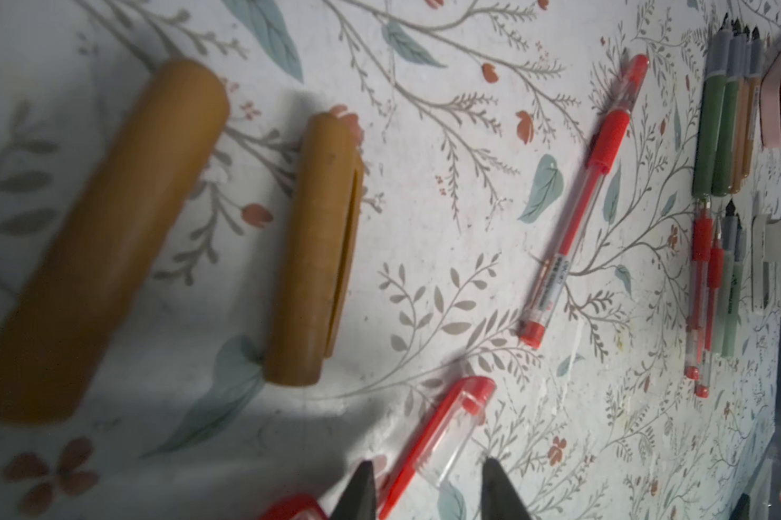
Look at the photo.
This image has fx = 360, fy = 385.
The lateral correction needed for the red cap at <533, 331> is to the right.
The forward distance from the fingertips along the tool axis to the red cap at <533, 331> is 5.3cm.
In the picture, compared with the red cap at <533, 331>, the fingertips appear lower.
